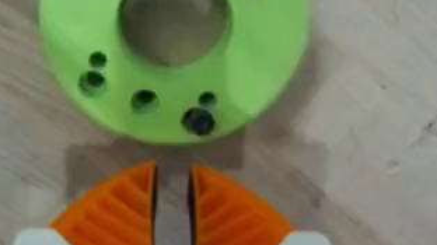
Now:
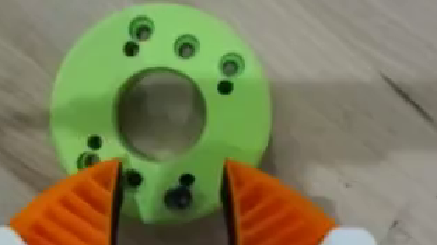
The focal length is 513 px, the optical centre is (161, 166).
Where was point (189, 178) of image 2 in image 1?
[210, 96]
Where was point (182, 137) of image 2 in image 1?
[203, 39]
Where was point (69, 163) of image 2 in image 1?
[70, 84]
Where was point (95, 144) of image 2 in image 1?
[99, 61]
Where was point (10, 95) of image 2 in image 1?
out of view
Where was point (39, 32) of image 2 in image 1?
out of view
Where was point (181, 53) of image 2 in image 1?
out of view
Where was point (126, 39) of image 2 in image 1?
out of view
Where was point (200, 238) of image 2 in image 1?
[219, 148]
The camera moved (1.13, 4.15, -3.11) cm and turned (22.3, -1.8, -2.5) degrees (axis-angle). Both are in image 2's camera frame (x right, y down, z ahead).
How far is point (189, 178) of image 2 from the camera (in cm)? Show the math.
Same point in image 1: (210, 96)
Lens distortion: small
Without the rotation = (210, 96) rotated by (-22.3, 1.8, 2.5) degrees = (227, 302)
Parallax in y = 302 - 178 = 124 px
Pixels from centre = 302 - 166 = 136 px
Depth = (focal length · move down - pixels from centre · move ahead) / parallax = (513 · 4.15 - 136 · (-3.11)) / 124 = (2128.95 - (-422.96)) / 124 = 2551.91 / 124 = 20.6 cm
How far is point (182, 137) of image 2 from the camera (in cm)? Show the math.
Same point in image 1: (203, 39)
Lens distortion: small
Without the rotation = (203, 39) rotated by (-22.3, 1.8, 2.5) degrees = (220, 244)
Parallax in y = 244 - 137 = 107 px
Pixels from centre = 244 - 166 = 78 px
Depth = (focal length · move down - pixels from centre · move ahead) / parallax = (513 · 4.15 - 78 · (-3.11)) / 107 = (2128.95 - (-242.58)) / 107 = 2371.53 / 107 = 22.2 cm
